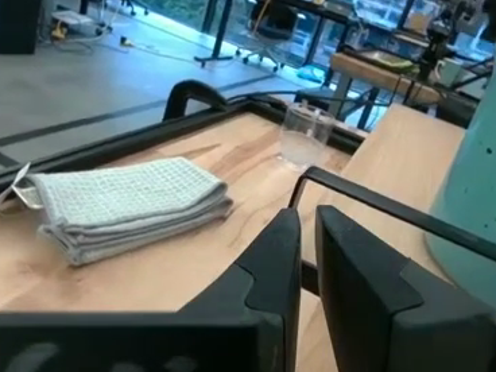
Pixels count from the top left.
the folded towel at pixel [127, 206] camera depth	15.3 inches
